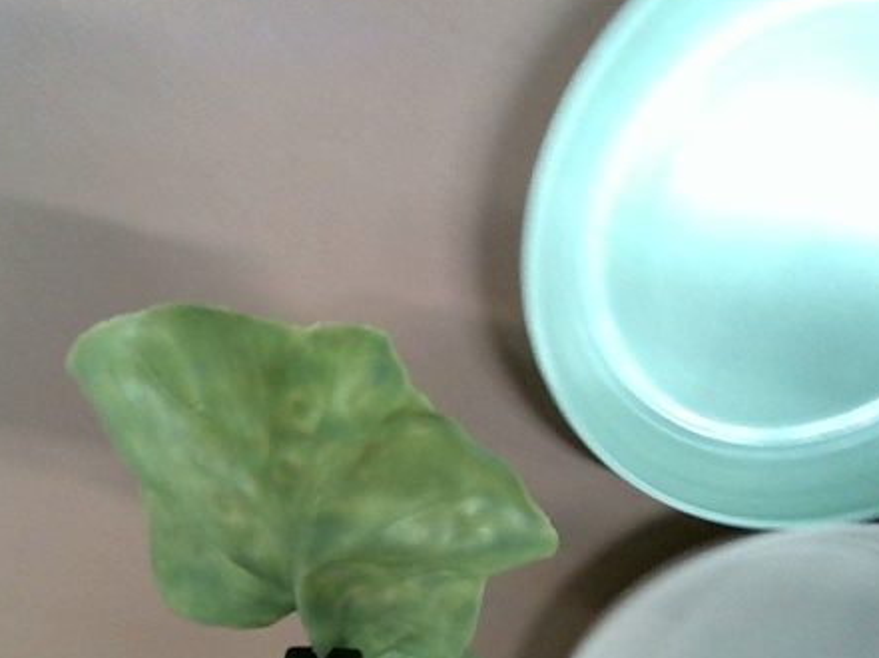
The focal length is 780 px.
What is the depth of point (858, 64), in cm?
23.1
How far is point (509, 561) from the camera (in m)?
0.155
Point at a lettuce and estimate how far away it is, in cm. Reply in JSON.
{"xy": [309, 487], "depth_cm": 15.0}
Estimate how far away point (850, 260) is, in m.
0.254
